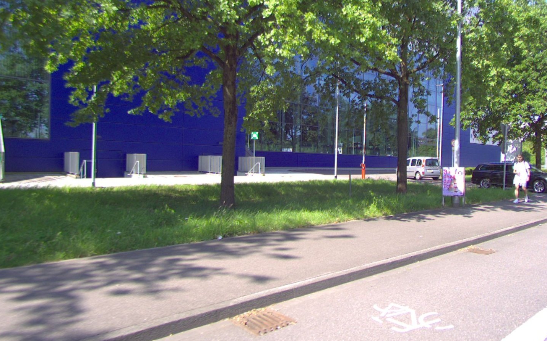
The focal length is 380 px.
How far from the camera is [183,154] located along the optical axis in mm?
25341

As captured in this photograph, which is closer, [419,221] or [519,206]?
[419,221]

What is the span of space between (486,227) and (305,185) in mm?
10591

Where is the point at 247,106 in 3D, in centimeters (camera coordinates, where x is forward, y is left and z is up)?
(1647, 112, 265)

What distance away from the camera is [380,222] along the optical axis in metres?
8.44

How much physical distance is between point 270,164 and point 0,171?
82.4 feet

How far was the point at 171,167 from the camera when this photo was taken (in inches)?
979

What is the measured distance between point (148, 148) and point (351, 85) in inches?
541

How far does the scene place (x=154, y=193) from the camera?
13.6 m

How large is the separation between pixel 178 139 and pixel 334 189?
11.7m

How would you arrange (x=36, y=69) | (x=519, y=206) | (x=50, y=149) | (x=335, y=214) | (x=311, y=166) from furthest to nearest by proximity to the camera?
(x=311, y=166) → (x=36, y=69) → (x=50, y=149) → (x=519, y=206) → (x=335, y=214)

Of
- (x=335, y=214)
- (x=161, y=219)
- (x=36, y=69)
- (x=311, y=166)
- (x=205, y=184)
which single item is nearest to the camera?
(x=161, y=219)

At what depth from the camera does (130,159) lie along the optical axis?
2246 centimetres

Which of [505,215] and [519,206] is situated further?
[519,206]

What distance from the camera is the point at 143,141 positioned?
2373 cm

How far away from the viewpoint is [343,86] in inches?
698

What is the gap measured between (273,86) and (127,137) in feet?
33.7

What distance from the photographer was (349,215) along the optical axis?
9.06 m

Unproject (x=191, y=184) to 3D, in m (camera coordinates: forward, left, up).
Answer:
(17.08, 3.63, -0.58)

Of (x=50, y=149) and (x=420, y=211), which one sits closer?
(x=420, y=211)

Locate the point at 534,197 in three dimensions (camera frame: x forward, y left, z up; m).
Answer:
(15.01, -10.72, -1.09)

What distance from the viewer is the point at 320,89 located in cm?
1785

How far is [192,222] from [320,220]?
8.96ft
